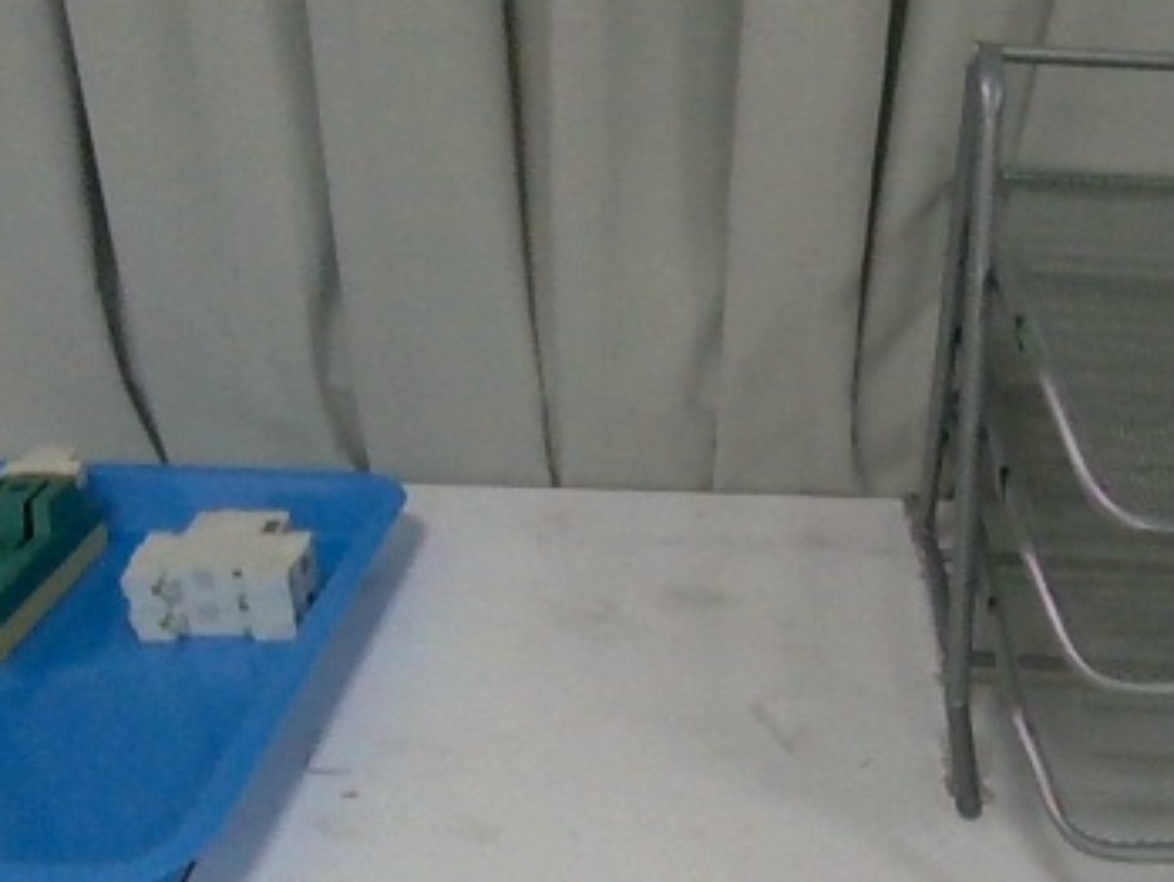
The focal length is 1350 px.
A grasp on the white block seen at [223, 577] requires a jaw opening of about 8.6 cm.
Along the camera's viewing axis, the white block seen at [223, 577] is 60.9 cm out.
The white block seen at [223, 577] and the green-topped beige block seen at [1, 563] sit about 10.9 cm from each other.
